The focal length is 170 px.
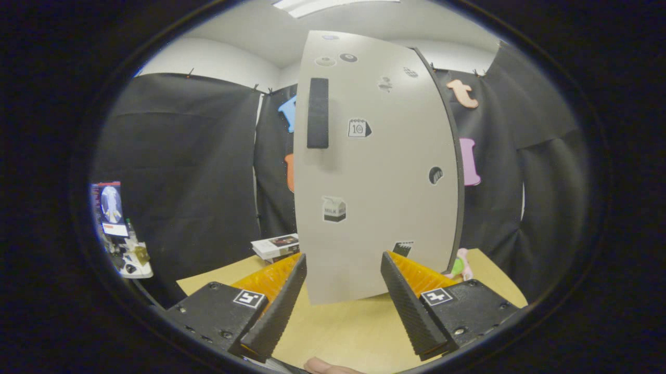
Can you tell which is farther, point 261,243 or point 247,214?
point 247,214

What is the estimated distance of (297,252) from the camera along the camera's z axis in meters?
0.693

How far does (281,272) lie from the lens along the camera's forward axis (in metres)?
0.114

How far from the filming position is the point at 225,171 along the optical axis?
885 mm

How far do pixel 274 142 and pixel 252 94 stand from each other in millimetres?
570

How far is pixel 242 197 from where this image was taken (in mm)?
987

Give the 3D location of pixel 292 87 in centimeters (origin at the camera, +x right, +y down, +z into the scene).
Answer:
(-36.0, -93.1, 105.8)

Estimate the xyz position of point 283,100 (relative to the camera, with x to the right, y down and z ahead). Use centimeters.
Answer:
(-42.3, -78.6, 107.6)

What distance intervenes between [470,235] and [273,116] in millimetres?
1616

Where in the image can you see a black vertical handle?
(318, 113)

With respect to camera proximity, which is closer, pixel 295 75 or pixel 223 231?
pixel 223 231

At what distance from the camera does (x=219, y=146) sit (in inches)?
33.18

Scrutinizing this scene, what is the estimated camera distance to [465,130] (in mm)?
714

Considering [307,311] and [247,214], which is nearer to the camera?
[307,311]

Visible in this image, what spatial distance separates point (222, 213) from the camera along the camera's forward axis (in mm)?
850

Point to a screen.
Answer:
(117,229)

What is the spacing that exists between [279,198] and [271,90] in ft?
3.548

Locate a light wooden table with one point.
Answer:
[344,327]

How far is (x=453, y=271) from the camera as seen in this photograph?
0.384 meters

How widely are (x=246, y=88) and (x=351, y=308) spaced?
1654 mm
